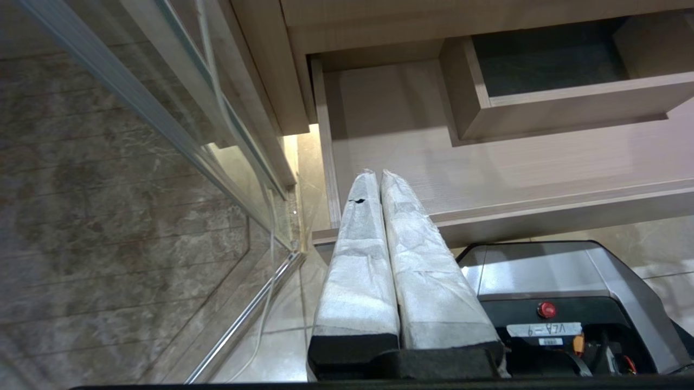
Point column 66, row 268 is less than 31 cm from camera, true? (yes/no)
no
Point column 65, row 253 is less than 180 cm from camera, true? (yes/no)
yes
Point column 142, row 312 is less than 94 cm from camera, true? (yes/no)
yes
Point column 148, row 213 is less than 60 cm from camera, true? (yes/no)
no
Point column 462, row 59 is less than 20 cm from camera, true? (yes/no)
no
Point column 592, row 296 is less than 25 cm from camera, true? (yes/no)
no
